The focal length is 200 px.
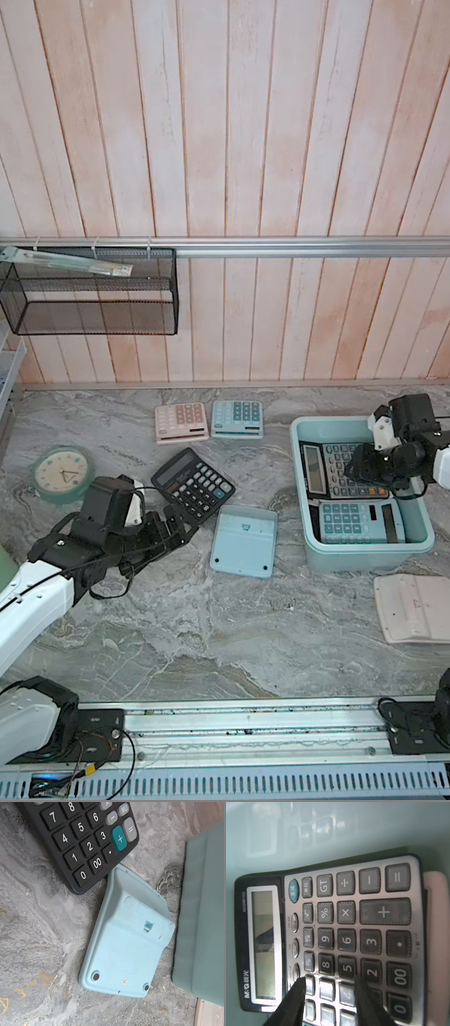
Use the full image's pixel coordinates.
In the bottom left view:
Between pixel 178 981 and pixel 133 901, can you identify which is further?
pixel 178 981

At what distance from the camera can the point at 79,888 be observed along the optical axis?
0.645 ft

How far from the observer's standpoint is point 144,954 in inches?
9.90

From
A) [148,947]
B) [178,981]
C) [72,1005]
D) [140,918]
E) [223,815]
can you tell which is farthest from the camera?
[223,815]

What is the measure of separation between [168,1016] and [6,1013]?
265 mm

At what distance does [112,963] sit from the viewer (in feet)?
0.735

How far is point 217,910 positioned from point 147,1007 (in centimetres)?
16.8

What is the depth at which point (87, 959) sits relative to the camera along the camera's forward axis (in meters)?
0.211

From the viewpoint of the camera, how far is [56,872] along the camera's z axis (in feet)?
0.660

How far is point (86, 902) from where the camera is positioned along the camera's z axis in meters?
0.225

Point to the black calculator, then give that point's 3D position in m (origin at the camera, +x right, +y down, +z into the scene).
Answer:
[79,812], at (-0.029, -0.085, 0.193)

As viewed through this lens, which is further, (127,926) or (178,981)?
(178,981)

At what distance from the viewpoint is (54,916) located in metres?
0.199

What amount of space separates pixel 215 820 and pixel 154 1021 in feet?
1.279

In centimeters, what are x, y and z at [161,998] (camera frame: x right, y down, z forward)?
(8.0, 13.0, 31.7)

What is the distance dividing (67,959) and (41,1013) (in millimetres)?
55

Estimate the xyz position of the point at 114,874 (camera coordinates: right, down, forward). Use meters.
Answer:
(0.003, -0.040, 0.230)

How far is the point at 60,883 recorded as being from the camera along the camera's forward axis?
0.669 ft
